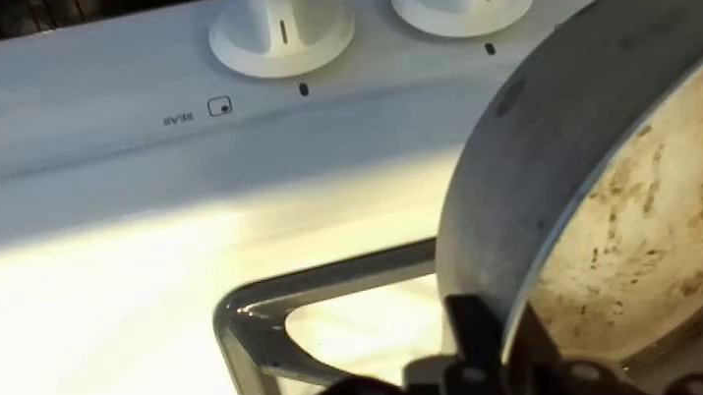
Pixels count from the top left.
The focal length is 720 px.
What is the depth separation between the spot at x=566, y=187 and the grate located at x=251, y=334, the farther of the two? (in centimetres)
14.3 centimetres
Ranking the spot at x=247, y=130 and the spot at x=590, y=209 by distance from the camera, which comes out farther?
the spot at x=247, y=130
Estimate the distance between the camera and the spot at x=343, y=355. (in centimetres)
33.4 centimetres
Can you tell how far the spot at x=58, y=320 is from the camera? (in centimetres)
27.2 centimetres
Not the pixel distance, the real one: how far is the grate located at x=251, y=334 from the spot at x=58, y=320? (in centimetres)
7.2 centimetres
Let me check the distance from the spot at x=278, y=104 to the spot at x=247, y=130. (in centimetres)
1.7 centimetres
